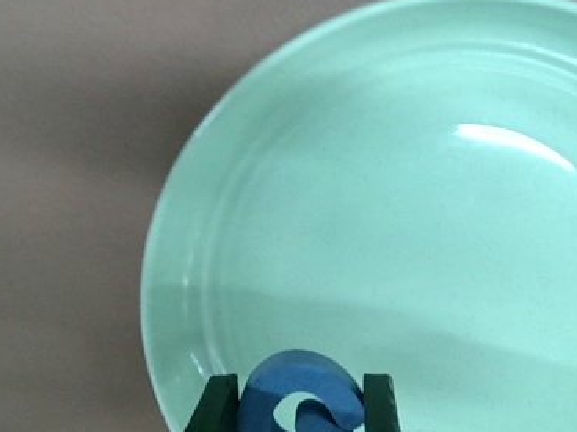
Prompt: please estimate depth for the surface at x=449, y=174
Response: around 7.5 inches

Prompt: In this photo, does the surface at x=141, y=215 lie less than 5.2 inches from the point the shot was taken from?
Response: nope

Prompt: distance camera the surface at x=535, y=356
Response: around 7.8 inches

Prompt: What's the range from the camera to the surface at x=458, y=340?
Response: around 7.9 inches

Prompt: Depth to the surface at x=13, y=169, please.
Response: around 8.4 inches

